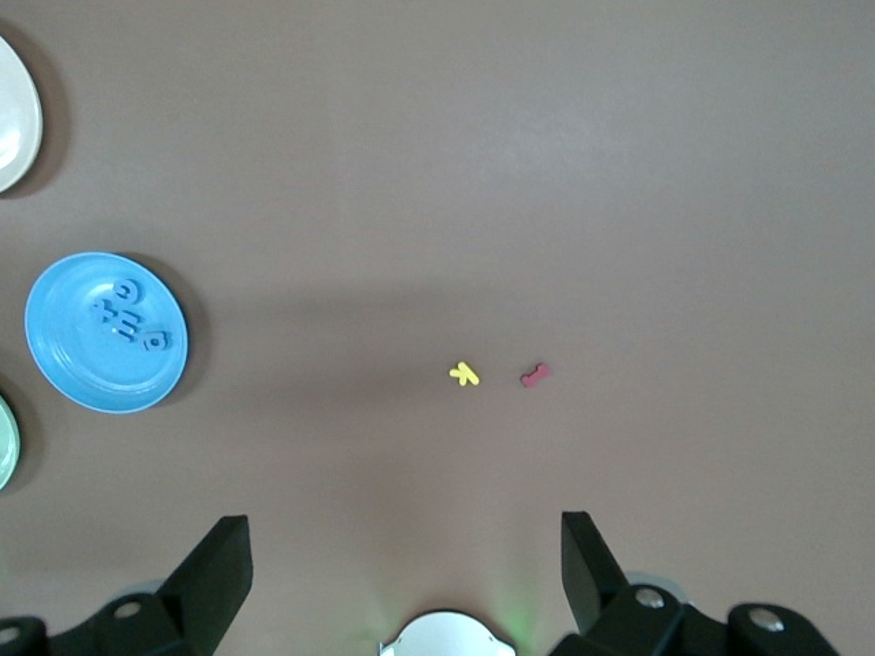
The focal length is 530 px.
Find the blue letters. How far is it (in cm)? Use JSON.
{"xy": [130, 315], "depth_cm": 63.7}
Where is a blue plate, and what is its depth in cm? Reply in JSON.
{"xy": [82, 384], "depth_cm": 65.1}
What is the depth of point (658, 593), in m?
0.103
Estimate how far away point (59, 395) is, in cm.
67.5
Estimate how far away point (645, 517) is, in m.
0.679
